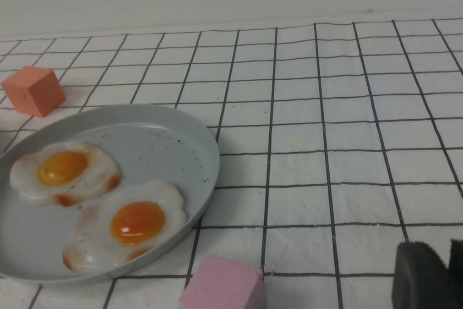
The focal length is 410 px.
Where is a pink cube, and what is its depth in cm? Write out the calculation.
Position in the image: (221, 291)
Edge pixels: (183, 292), (265, 292)
Size in pixels = 265 - 183 = 82 px
Real size ≈ 4.6 cm
Depth = focal length * real size / size in pixels = 410 * 4.6 / 82 = 23.0 cm
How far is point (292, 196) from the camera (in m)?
0.31
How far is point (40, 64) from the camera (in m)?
0.49
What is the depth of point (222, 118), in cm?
39.1
